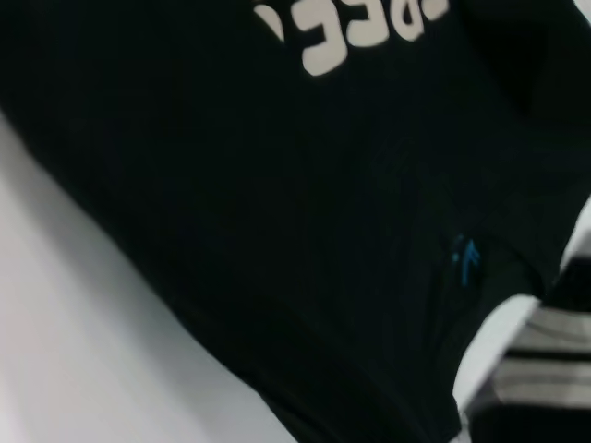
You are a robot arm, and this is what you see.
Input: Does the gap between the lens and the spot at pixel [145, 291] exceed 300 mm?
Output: nope
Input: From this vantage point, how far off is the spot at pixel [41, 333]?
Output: 165 mm
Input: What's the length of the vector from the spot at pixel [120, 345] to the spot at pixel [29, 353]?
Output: 28 mm
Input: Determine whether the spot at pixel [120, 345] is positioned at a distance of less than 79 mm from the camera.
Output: nope
